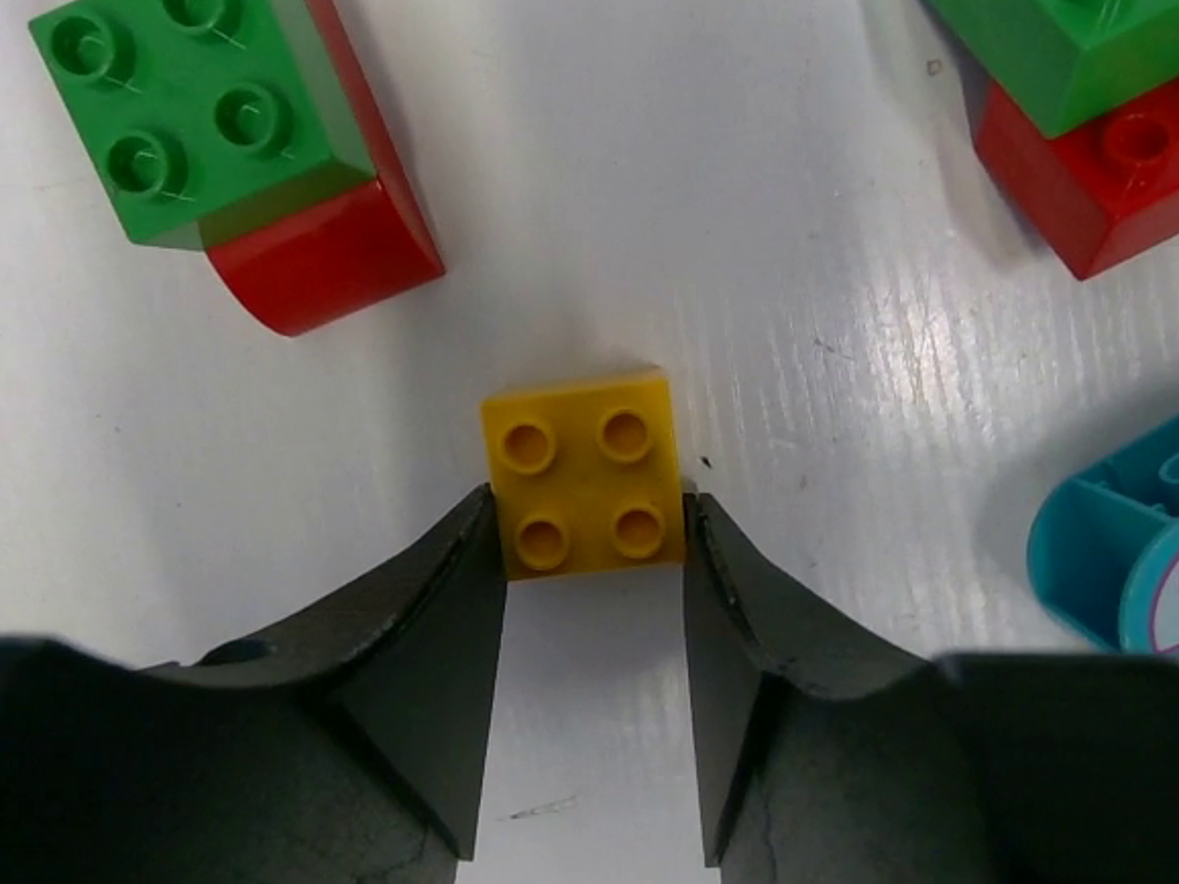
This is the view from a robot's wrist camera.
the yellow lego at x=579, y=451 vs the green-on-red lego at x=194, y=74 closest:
The green-on-red lego.
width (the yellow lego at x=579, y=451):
30 millimetres.
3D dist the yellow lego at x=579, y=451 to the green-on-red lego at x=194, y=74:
75 millimetres.
